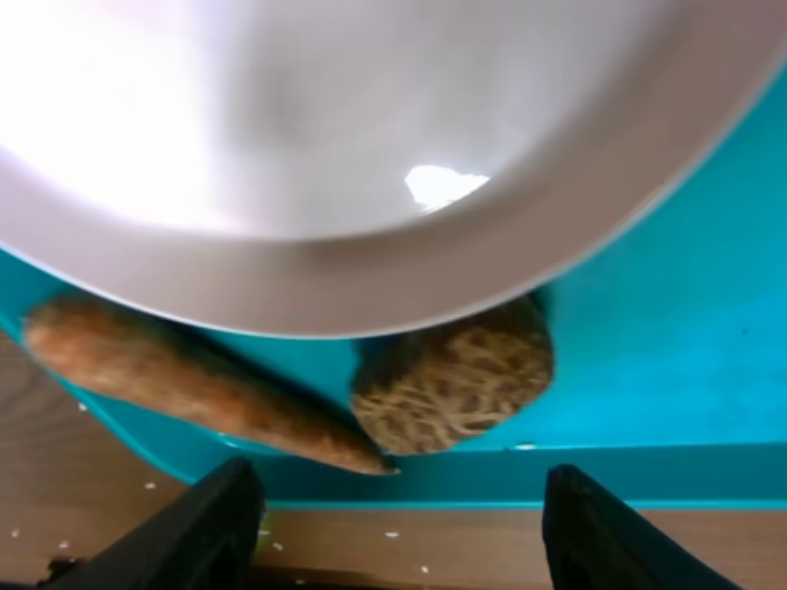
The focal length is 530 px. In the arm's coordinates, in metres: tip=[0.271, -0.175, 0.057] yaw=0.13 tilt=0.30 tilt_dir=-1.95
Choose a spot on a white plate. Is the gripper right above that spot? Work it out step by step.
White plate: at (323, 169)
Spot straight below the gripper: (426, 329)
Offset right in the picture ~ -0.025 m
Offset up in the picture ~ 0.032 m
Picture right, in the arm's axes = (cos(yaw), sin(yaw)) = (cos(0.13), sin(0.13)) = (0.992, 0.130)
Picture up, in the arm's axes = (-sin(yaw), cos(yaw)) = (-0.130, 0.992)
Move = offset right * picture right + offset up * picture up = -0.025 * (0.992, 0.130) + 0.032 * (-0.130, 0.992) = (-0.029, 0.028) m
New position = tip + move = (0.271, -0.175) + (-0.029, 0.028) = (0.242, -0.147) m
Length of the move = sqrt((-0.029)**2 + 0.028**2) = 0.040 m
Lined up (within 0.02 m)? 0.040 >= 0.02, so no
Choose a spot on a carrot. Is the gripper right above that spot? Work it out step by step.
Carrot: at (115, 351)
Spot straight below the gripper: (426, 329)
Offset right in the picture ~ -0.087 m
Offset up in the picture ~ -0.023 m
Picture right, in the arm's axes = (cos(yaw), sin(yaw)) = (cos(0.13), sin(0.13)) = (0.992, 0.130)
Picture up, in the arm's axes = (-sin(yaw), cos(yaw)) = (-0.130, 0.992)
Move = offset right * picture right + offset up * picture up = -0.087 * (0.992, 0.130) + (-0.023) * (-0.130, 0.992) = (-0.083, -0.034) m
New position = tip + move = (0.271, -0.175) + (-0.083, -0.034) = (0.188, -0.209) m
Length of the move = sqrt((-0.083)**2 + (-0.034)**2) = 0.090 m
Lined up (within 0.02 m)? 0.090 >= 0.02, so no
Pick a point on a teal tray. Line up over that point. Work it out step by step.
Teal tray: at (735, 400)
Spot straight below the gripper: (426, 329)
Offset right in the picture ~ 0.091 m
Offset up in the picture ~ -0.037 m
Picture right, in the arm's axes = (cos(yaw), sin(yaw)) = (cos(0.13), sin(0.13)) = (0.992, 0.130)
Picture up, in the arm's axes = (-sin(yaw), cos(yaw)) = (-0.130, 0.992)
Move = offset right * picture right + offset up * picture up = 0.091 * (0.992, 0.130) + (-0.037) * (-0.130, 0.992) = (0.095, -0.025) m
New position = tip + move = (0.271, -0.175) + (0.095, -0.025) = (0.366, -0.200) m
Length of the move = sqrt(0.095**2 + (-0.025)**2) = 0.098 m
Lined up before moving (within 0.02 m)? 0.098 >= 0.02, so no
